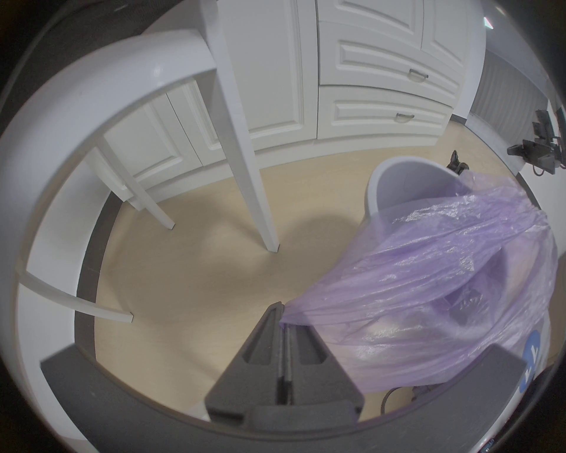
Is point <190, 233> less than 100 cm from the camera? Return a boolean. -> true
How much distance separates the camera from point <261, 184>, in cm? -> Its depth is about 20.7 cm.
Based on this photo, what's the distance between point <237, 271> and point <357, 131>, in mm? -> Just about 621 mm.
